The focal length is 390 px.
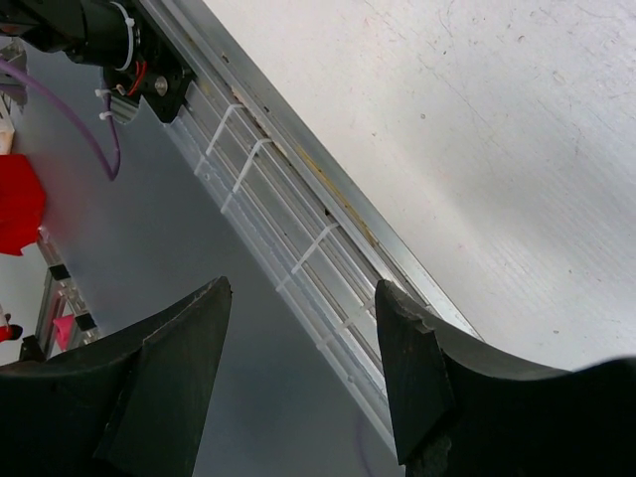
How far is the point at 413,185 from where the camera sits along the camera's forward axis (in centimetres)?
26.6

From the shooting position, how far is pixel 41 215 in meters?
0.71

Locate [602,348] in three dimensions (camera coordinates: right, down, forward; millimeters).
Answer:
(161, 59, 217)

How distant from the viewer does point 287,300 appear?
14.47 inches

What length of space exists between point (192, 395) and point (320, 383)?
0.27 meters

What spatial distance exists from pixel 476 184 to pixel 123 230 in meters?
0.47

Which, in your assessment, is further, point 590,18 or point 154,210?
point 154,210

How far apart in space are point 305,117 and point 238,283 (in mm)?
188

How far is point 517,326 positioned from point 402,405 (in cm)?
17.1

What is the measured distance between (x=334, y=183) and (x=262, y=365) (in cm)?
21.5

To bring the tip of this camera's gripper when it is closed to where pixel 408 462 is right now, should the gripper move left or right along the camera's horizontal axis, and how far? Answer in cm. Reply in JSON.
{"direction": "right", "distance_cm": 3.0}

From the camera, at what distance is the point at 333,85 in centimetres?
28.7

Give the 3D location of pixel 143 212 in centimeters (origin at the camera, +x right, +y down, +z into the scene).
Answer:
(-22.3, -4.1, 49.5)

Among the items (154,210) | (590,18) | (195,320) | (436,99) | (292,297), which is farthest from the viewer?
(154,210)

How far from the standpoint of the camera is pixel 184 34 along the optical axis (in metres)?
0.39

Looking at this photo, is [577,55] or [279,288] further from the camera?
[279,288]

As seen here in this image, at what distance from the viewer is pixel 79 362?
7.1cm

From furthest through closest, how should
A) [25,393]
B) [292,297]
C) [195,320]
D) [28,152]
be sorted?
[28,152]
[292,297]
[195,320]
[25,393]

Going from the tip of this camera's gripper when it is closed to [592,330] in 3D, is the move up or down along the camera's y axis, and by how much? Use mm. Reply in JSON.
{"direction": "down", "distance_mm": 32}

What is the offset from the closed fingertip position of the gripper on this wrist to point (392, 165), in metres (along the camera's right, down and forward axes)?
(0.058, -0.072, 0.123)

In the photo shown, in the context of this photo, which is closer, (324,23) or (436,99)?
(436,99)

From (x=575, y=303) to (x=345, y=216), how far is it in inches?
6.51

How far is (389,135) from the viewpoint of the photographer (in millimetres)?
269

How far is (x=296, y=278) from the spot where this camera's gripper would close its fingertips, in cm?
20.7

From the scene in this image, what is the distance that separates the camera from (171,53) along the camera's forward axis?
0.38m

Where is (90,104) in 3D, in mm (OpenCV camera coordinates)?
(-307, -188, 520)

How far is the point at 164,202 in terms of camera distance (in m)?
0.46
